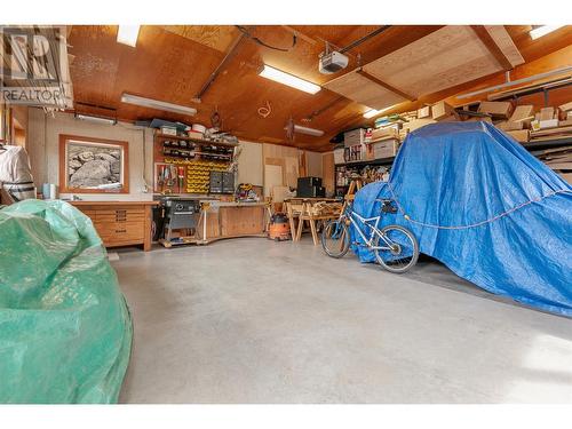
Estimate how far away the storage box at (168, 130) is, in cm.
547.1
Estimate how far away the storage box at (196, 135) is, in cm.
581.4
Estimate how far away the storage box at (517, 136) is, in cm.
413.7
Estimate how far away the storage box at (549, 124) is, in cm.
389.8
